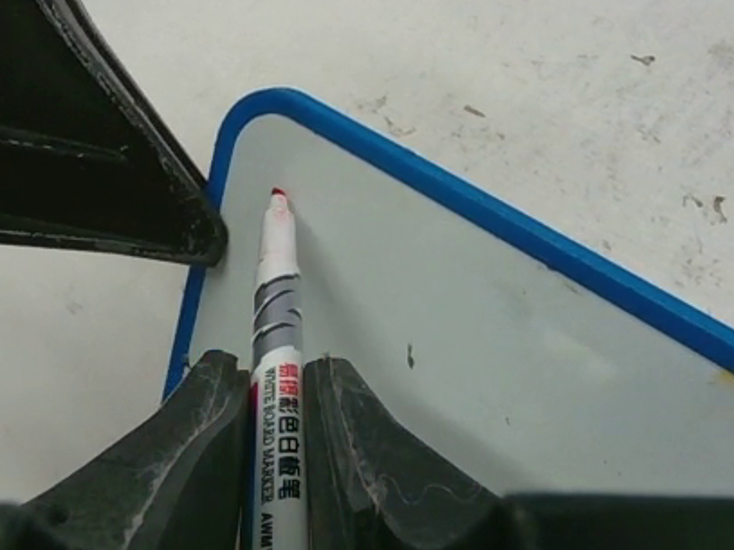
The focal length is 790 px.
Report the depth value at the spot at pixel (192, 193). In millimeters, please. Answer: 204
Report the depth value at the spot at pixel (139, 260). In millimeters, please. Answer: 400
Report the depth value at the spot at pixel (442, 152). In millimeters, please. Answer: 408
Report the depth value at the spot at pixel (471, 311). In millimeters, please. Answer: 177
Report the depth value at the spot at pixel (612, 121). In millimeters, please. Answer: 405
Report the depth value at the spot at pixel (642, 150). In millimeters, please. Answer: 394
